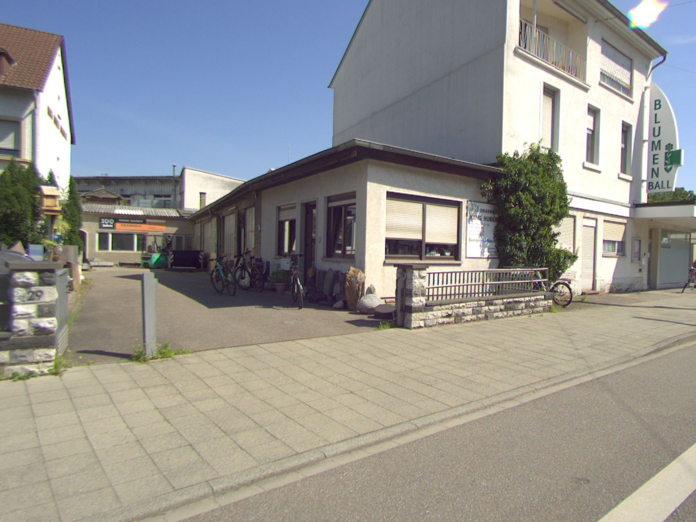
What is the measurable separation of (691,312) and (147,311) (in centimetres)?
1365

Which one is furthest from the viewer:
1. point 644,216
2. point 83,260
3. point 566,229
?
point 83,260

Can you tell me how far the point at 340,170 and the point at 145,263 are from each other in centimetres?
2306

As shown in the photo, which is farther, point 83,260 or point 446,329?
point 83,260

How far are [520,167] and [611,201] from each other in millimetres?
6910

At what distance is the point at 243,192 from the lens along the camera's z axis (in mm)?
16420

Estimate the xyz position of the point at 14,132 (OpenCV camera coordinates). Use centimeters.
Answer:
(-1506, -562, 2215)

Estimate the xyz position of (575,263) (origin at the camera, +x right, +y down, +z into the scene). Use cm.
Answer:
(791, 9, 1587)

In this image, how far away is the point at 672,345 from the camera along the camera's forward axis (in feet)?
26.5

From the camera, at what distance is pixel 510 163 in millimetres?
12302

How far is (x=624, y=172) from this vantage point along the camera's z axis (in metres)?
18.0

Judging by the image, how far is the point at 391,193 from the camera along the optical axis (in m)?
10.8

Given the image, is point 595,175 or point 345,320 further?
point 595,175

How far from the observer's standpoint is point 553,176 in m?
14.8

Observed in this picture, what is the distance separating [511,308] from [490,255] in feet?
9.13

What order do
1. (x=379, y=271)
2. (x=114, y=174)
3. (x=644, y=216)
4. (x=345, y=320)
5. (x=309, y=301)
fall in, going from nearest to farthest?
(x=379, y=271) < (x=345, y=320) < (x=309, y=301) < (x=644, y=216) < (x=114, y=174)

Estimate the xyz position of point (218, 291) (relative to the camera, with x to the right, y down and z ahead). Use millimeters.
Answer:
(-3700, 837, 13654)

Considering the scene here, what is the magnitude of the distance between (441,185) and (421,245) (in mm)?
1924

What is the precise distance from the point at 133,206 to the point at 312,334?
36.5 meters

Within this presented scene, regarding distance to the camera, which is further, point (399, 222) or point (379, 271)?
point (399, 222)

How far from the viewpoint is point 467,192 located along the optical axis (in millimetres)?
12253

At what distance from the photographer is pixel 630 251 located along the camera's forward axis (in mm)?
18477

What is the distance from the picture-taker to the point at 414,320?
8.48 meters
